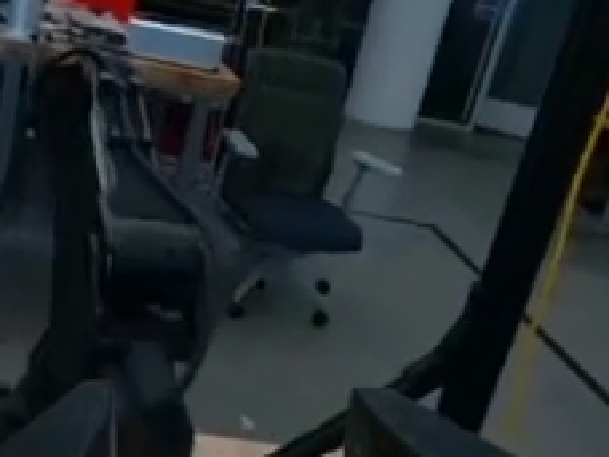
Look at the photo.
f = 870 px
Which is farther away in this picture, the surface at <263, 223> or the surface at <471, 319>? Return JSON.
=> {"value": "surface at <263, 223>"}
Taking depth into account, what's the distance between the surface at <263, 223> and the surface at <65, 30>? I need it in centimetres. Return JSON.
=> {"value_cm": 108}
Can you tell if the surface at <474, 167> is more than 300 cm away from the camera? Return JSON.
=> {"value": true}
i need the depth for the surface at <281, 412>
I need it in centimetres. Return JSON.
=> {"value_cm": 293}
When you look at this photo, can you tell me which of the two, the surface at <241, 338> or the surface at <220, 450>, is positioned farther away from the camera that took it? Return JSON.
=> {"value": "surface at <241, 338>"}
